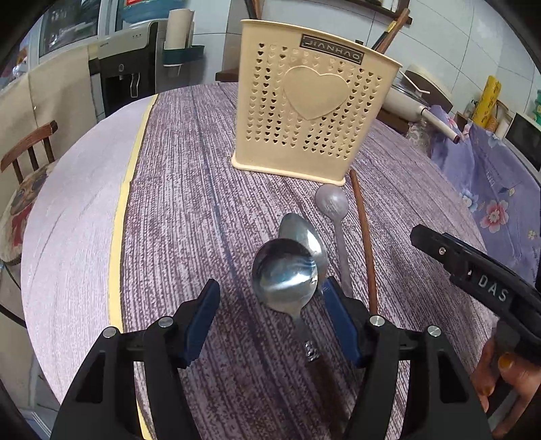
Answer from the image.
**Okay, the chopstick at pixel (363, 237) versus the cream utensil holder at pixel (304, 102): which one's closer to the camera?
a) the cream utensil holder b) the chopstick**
a)

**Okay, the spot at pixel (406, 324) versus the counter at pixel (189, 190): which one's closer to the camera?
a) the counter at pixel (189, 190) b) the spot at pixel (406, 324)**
b)

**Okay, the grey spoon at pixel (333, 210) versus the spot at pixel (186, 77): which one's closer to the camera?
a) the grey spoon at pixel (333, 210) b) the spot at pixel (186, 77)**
a)

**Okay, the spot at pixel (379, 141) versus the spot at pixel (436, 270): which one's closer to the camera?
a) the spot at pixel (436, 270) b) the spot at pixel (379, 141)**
a)

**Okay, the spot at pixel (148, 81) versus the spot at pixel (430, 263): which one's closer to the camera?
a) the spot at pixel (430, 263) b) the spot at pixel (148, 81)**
a)

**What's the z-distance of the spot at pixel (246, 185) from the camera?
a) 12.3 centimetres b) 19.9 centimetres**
b)

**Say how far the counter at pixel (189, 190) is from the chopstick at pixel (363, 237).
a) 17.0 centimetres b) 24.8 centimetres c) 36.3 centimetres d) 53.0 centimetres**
a)

